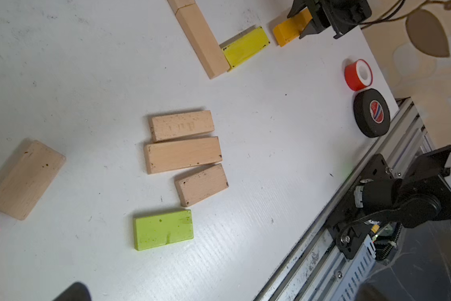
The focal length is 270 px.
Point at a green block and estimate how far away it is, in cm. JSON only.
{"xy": [164, 229], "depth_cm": 27.3}
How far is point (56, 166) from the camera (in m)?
0.236
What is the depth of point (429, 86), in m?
0.585
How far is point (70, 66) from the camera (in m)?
0.270
